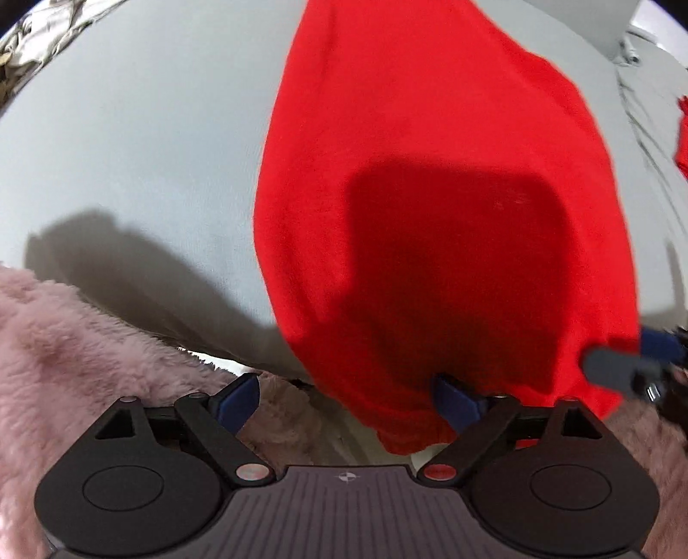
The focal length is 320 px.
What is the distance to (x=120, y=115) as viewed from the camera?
0.13 meters

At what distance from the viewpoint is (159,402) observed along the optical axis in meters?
0.09

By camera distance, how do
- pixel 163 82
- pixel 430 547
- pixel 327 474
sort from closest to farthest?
pixel 430 547
pixel 327 474
pixel 163 82

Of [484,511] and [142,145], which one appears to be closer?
[484,511]

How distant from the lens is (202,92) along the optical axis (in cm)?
13.8

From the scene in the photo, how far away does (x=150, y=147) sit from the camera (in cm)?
13.6

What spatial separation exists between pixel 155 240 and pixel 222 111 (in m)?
0.08

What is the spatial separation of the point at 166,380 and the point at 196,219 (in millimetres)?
82

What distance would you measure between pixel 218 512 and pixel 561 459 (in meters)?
0.07

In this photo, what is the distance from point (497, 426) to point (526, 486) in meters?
0.03

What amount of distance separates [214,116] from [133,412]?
14.5 centimetres

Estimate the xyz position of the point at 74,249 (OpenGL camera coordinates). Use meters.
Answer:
(-0.159, 0.024, -0.134)

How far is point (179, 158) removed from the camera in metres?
0.14

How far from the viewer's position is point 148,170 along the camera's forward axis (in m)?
0.14

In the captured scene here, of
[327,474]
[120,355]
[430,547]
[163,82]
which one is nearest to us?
[430,547]

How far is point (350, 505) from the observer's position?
49mm

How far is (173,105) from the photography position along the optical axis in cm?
13.6

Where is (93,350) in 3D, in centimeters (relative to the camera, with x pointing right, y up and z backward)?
(-9.3, -2.1, -8.8)

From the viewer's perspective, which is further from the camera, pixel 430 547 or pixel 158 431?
pixel 158 431

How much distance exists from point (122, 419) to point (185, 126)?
0.14 meters

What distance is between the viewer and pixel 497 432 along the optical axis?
0.235 ft

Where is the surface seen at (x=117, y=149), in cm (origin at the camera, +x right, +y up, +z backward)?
(-13.0, 8.0, -13.2)

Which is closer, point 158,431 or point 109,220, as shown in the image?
point 158,431
